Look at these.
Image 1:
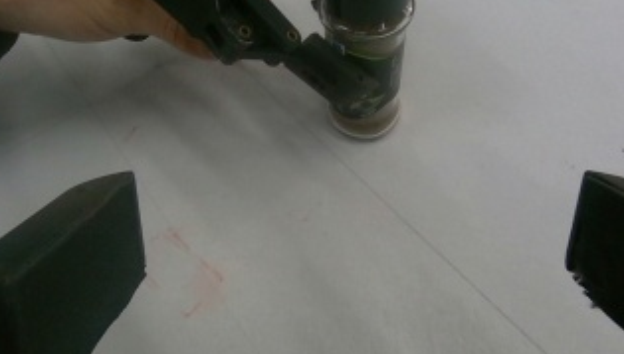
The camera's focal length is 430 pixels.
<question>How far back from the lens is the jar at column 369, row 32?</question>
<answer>17.5 cm.</answer>
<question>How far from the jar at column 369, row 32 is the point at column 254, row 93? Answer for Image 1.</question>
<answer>10.8 cm.</answer>
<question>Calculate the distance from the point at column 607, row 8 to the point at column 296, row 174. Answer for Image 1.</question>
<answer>23.7 cm.</answer>
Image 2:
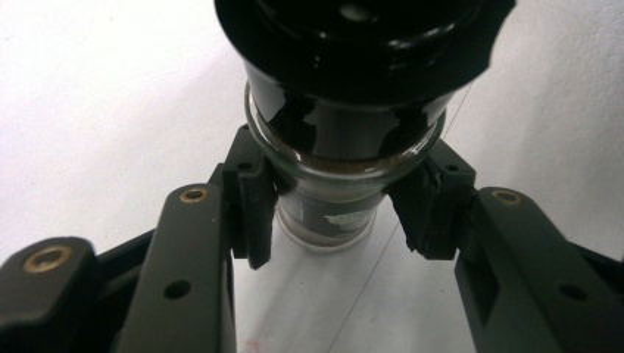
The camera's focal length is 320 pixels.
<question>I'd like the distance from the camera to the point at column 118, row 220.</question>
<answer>13.6 cm.</answer>
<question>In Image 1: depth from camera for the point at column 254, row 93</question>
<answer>26.5 cm.</answer>
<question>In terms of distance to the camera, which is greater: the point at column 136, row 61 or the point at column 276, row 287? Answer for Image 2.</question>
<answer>The point at column 136, row 61.</answer>
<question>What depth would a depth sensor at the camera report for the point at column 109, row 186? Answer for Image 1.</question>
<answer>8.0 cm.</answer>
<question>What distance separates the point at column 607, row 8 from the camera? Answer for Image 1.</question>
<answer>27.9 cm.</answer>
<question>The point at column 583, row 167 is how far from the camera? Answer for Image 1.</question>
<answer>22.2 cm.</answer>
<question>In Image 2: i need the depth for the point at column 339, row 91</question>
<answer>3.5 cm.</answer>
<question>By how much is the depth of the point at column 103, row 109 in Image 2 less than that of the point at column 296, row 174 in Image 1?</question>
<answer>7.6 cm.</answer>
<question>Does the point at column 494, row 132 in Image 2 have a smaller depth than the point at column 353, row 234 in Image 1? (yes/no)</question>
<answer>Yes.</answer>
